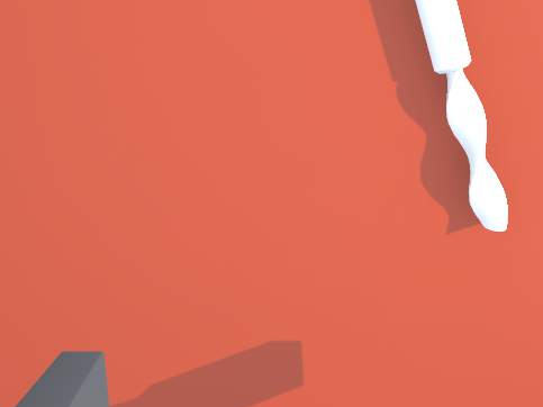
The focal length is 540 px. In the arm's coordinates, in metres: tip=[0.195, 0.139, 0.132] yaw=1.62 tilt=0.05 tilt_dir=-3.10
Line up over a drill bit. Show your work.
Drill bit: pixel (451, 61)
Spot straight below the gripper: (329, 286)
Offset right in the image ≈ 0.029 m
Offset up in the image ≈ 0.068 m
Image right, in the arm's axes = (cos(yaw), sin(yaw)) = (cos(1.62), sin(1.62)) = (-0.049, 0.999)
Image up, in the arm's axes = (-sin(yaw), cos(yaw)) = (-0.999, -0.049)
Move = offset right · image right + offset up · image up = 0.029 · (-0.049, 0.999) + 0.068 · (-0.999, -0.049) = (-0.069, 0.026) m
Goal = tip + move = (0.195, 0.139) + (-0.069, 0.026) = (0.126, 0.165) m
Length of the move = √((-0.069)² + 0.026²) = 0.074 m
Lined up before moving (within 0.02 m)? 0.074 ≥ 0.02, so no
